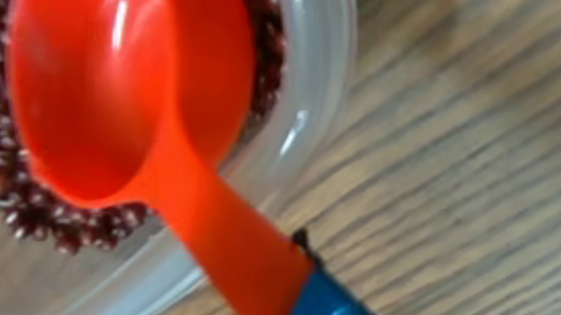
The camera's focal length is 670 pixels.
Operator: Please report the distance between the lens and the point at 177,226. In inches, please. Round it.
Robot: 5 inches.
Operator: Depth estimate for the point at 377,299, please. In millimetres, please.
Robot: Looks like 217 millimetres.
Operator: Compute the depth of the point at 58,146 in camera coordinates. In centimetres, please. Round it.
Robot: It's 17 centimetres away.
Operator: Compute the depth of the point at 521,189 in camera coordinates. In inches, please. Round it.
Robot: Roughly 7 inches from the viewpoint.
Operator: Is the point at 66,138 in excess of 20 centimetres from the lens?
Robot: No
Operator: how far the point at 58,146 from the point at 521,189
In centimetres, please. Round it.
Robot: Approximately 12 centimetres.
